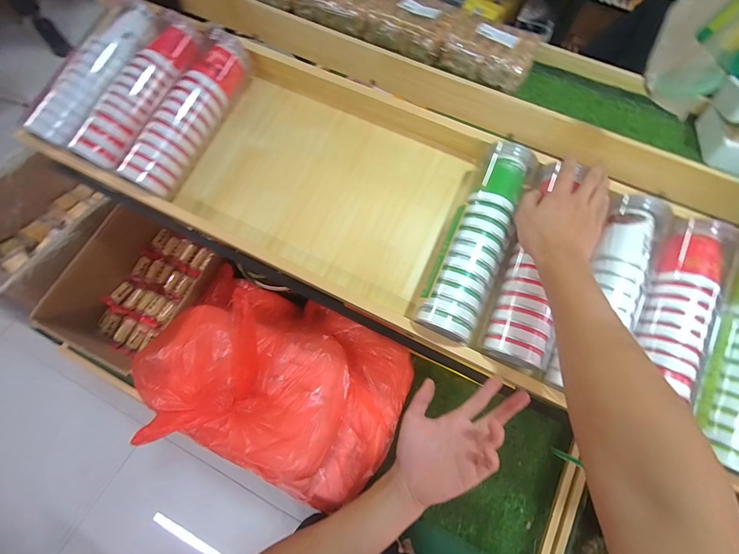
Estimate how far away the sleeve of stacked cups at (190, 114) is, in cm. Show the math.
Edges: (238, 41), (141, 187)
Real size ≈ 29.1 cm
Size in pixels = √((238 − 141)² + (187 − 41)²) = 175 px
Focal length ≈ 360 px
Depth = focal length × real size / size in pixels = 360 × 29.1 / 175 = 59.9 cm
